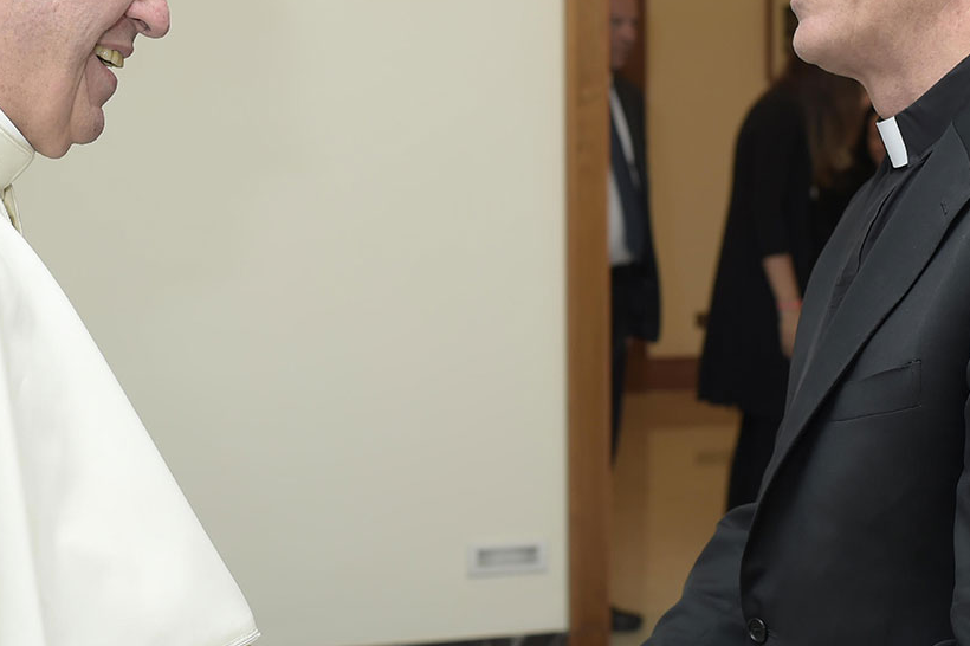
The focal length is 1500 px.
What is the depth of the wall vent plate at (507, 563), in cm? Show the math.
Endpoints: (470, 562), (544, 558)
Actual size ≈ 20.5 cm
Size in the image = √((544 − 470)² + (562 − 558)²) = 74 px
Distance from the camera = focal length × actual size ÷ size in the image = 1500 × 20.5 ÷ 74 = 415.5 cm
